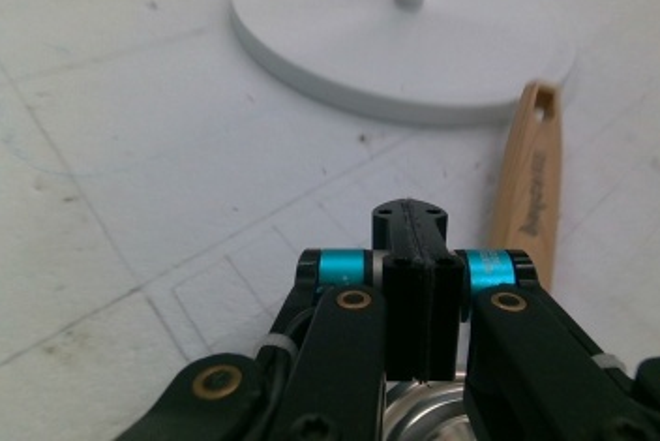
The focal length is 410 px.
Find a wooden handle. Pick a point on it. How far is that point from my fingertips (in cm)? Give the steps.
Where the fingertips would meet: at (400, 242), depth ≈ 11.4 cm
Wooden handle: at (529, 186), depth ≈ 15.0 cm
Ahead = object depth − fingertip depth = 15.0 − 11.4 = 3.6 cm
Right of the fingertips ≈ 5.1 cm
Down from the fingertips ≈ -1.8 cm
Straight-line distance = √(ahead² + right² + down²) = √(3.6² + 5.1² + (-1.8)²) = 6.5 cm
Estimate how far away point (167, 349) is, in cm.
12.0
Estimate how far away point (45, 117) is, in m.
0.170
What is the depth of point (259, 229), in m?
0.150
